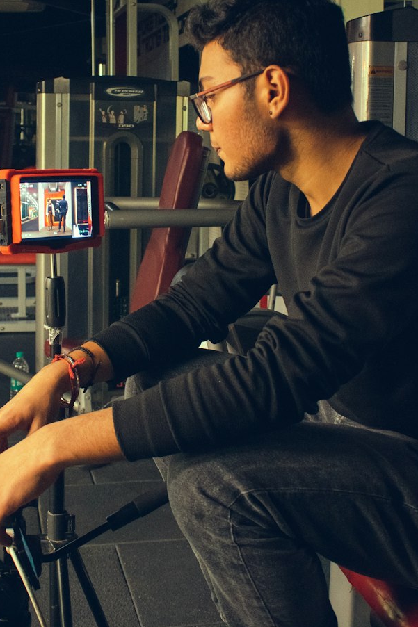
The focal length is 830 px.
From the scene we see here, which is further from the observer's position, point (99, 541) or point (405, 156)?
point (99, 541)

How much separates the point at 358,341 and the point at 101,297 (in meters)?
2.81

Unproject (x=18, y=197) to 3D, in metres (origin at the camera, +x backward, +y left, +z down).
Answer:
(-1.40, 0.33, -0.20)

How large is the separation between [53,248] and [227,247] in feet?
1.16

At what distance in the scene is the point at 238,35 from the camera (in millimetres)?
1295

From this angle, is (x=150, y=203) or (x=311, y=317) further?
(x=150, y=203)

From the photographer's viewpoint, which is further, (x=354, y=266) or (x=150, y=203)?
(x=150, y=203)

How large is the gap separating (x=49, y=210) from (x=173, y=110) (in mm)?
2679

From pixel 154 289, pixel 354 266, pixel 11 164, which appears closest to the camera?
pixel 354 266

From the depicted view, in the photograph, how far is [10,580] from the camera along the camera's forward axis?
0.97m

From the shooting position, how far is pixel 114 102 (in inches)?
148

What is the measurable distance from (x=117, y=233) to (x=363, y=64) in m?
1.76

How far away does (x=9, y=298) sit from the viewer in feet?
20.2

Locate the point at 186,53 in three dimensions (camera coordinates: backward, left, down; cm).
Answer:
(-779, 21, -249)

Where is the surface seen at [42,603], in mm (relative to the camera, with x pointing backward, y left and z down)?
(-2130, 421, 729)

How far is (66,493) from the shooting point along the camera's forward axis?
2.79 meters

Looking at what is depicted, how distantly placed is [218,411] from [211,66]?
59cm

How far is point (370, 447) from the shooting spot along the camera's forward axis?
1138 mm

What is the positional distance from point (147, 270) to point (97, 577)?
1131mm

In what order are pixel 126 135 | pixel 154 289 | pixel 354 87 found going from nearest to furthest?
pixel 354 87, pixel 154 289, pixel 126 135

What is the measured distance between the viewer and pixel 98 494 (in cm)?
276

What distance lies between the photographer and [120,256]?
385cm

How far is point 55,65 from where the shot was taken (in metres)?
10.4
